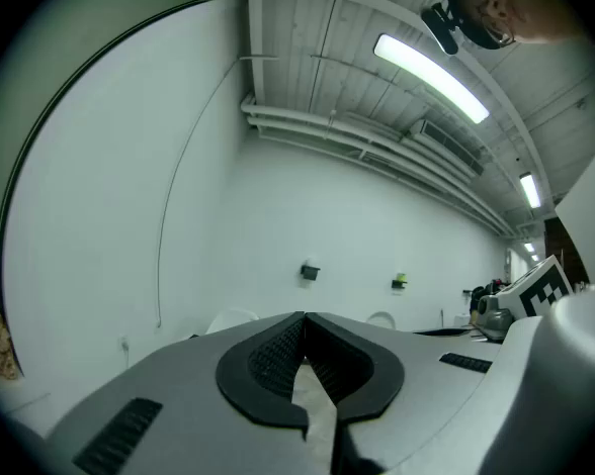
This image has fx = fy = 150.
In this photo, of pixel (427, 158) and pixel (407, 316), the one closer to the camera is pixel (427, 158).
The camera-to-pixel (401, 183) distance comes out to 6.1 feet.
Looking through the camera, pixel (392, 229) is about 5.8 feet away.
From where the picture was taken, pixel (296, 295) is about 5.1 feet away.
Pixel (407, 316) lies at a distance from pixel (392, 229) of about 3.9 feet.
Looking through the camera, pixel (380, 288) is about 5.4 feet away.
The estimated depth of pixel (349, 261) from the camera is 5.4 feet.
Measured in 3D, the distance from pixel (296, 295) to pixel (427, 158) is 7.4 feet.
